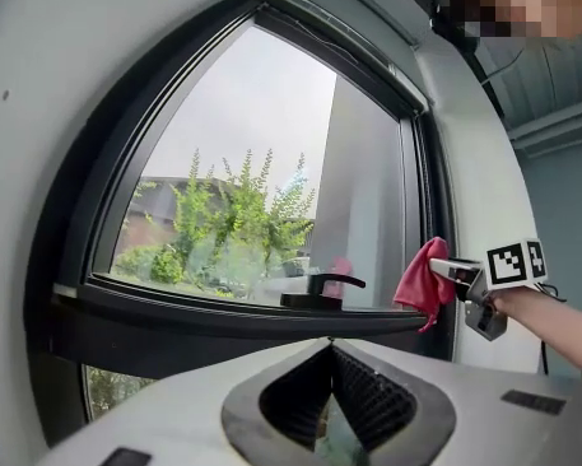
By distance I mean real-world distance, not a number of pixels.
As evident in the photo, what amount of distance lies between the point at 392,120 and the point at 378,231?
0.528 metres

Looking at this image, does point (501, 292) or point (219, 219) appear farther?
point (219, 219)

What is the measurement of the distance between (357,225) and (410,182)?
0.850 feet

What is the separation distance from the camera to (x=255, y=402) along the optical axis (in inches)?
1.98

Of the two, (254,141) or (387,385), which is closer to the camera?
(387,385)

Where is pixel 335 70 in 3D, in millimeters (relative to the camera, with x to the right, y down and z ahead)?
(129, -565, 544)

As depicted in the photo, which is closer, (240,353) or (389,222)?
(240,353)

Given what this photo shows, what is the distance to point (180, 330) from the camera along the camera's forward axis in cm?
19.6

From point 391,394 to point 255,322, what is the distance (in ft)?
0.656

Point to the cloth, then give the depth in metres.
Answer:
[420, 283], 0.310 metres

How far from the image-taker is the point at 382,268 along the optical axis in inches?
20.67

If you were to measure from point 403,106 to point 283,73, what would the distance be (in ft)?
1.476

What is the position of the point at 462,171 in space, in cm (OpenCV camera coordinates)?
(52.0, -20.4, 43.6)

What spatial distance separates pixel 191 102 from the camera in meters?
0.335

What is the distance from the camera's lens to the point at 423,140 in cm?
53.7

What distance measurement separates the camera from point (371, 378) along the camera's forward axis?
6.3 centimetres

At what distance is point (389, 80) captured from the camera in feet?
1.683

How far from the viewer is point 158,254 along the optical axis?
0.928ft
